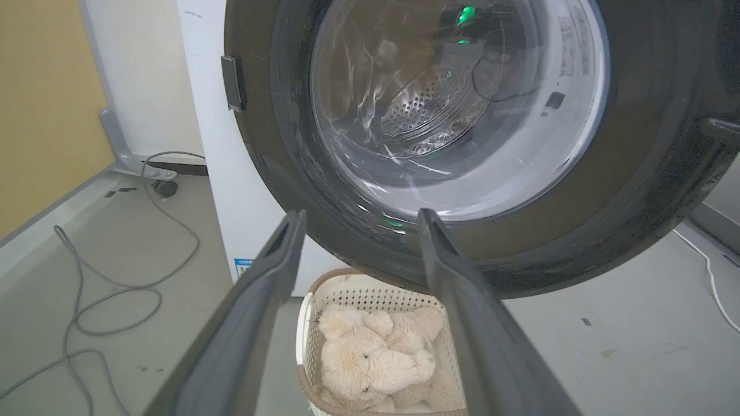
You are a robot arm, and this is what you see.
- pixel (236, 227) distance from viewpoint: 48.8 cm
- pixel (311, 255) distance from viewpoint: 53.3 cm
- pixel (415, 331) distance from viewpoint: 48.3 cm
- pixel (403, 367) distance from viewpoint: 40.9 cm
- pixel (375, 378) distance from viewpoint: 39.5 cm
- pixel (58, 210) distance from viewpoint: 71.0 cm
